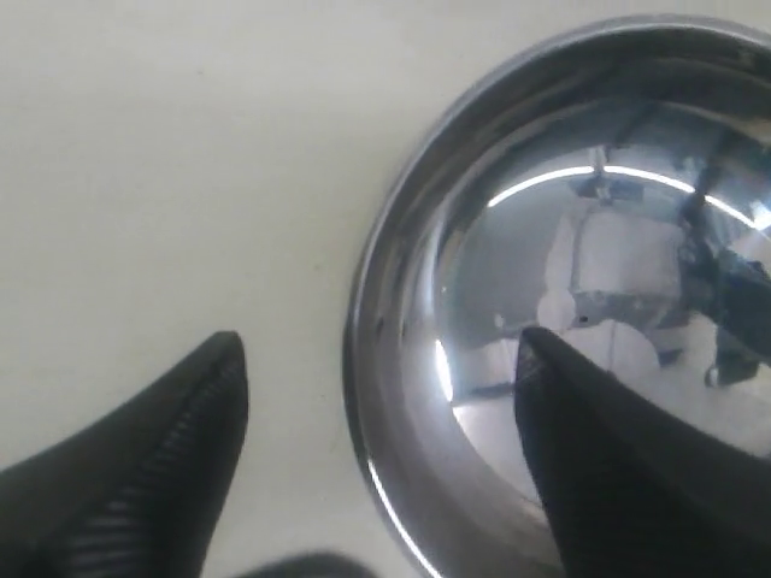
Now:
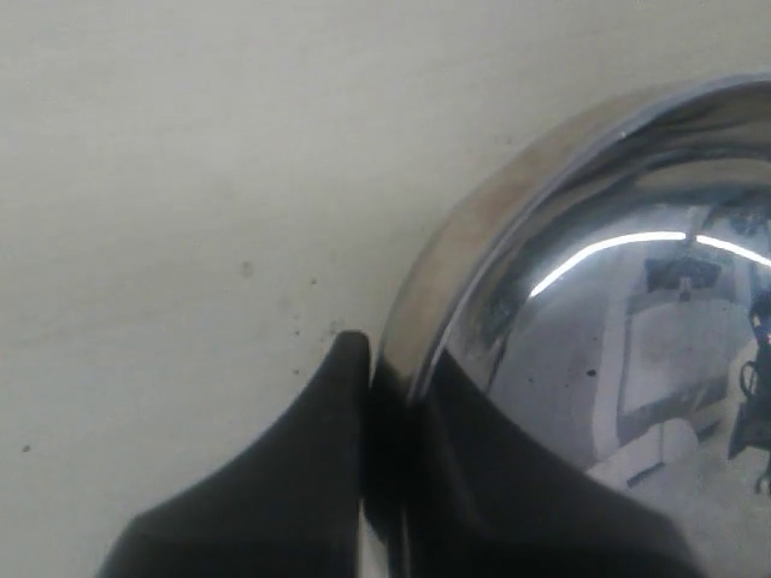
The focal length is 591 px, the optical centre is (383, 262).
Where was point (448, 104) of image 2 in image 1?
out of view
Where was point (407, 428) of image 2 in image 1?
on the gripper
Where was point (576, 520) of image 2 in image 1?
on the gripper
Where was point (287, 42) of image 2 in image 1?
out of view
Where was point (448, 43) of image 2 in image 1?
out of view
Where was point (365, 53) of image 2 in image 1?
out of view
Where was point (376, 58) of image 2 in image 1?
out of view
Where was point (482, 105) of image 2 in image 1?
out of view
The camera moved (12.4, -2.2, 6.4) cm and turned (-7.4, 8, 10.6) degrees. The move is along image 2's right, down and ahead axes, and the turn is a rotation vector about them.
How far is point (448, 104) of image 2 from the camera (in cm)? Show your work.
In image 1: out of view, so can't triangulate
Depth ≈ 15.9 cm
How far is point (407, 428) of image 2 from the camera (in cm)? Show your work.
In image 1: it moves with the camera, so can't triangulate
Depth ≈ 8.9 cm
